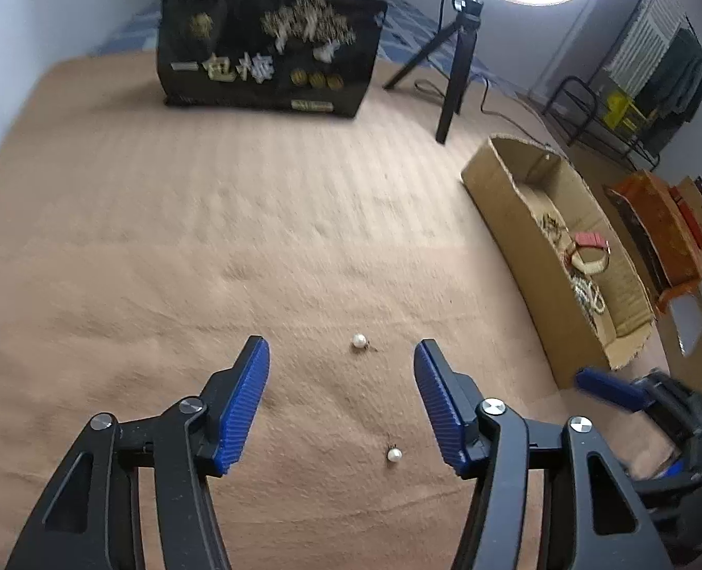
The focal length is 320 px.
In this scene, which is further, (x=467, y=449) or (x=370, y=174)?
(x=370, y=174)

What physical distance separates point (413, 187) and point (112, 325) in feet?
0.963

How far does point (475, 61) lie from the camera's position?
718 mm

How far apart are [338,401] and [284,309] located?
0.071m

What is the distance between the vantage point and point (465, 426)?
0.239ft

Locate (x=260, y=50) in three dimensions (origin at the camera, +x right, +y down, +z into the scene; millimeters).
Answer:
(-91, -241, 252)

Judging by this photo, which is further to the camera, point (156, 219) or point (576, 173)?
point (576, 173)

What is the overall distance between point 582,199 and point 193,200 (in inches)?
17.69

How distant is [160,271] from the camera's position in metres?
0.197

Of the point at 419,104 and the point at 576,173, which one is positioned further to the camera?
the point at 419,104

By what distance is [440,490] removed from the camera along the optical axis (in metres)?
0.181

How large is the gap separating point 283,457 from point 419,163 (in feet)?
1.026

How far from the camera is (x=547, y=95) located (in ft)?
5.613

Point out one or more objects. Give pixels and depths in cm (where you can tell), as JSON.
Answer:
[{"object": "black printed bag", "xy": [264, 51], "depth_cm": 25.5}, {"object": "cardboard box", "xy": [507, 216], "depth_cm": 27.2}, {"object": "ring-light tripod", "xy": [456, 67]}]

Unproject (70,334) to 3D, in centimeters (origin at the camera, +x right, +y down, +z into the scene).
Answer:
(-19.3, 3.9, 15.4)

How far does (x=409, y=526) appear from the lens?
0.542 ft

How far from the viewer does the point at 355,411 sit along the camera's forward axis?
19.4cm

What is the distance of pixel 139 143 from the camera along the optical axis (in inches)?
9.48
